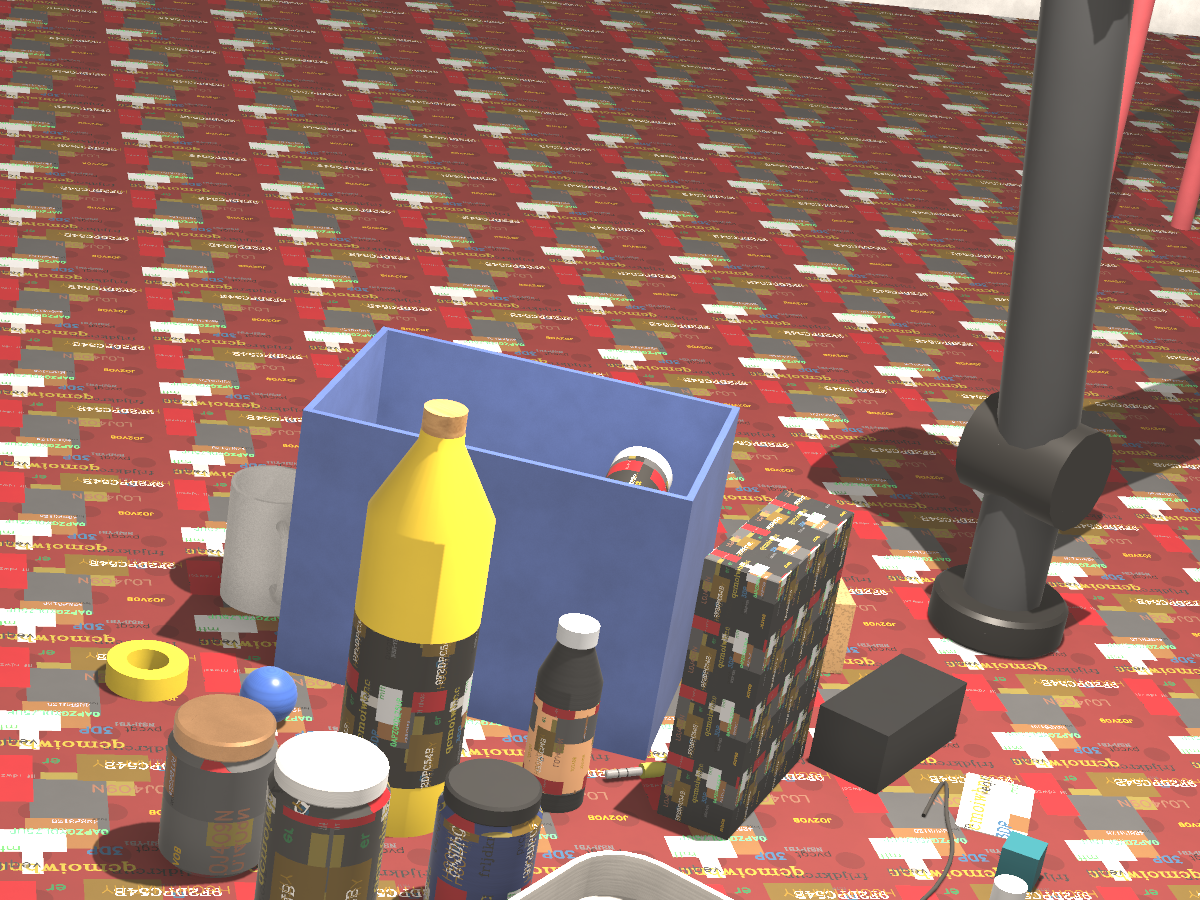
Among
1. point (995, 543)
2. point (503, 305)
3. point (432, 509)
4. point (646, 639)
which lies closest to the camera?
point (432, 509)

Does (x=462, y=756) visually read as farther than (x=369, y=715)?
Yes

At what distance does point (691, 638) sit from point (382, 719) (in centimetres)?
22.9

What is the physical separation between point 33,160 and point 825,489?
1108mm

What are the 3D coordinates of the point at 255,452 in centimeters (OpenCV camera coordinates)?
(-31.8, 0.2, 233.7)

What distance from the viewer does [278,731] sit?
1888mm

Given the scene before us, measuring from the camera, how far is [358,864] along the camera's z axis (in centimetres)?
157.4

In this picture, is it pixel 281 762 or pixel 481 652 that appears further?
pixel 481 652

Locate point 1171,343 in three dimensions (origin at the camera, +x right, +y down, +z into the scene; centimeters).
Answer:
(68.1, -12.7, 301.7)

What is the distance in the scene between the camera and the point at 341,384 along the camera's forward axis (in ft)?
6.427

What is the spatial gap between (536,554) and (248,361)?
73.4 cm

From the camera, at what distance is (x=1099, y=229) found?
2028 millimetres

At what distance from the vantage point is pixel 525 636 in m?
1.915

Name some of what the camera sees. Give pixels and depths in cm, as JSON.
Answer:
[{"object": "ball", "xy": [271, 690], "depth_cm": 187.2}, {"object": "jar", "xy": [484, 832], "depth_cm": 164.8}]

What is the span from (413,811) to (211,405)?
0.750 m

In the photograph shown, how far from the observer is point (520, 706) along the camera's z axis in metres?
1.938

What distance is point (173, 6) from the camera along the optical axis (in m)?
3.733

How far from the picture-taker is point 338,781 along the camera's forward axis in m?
1.555
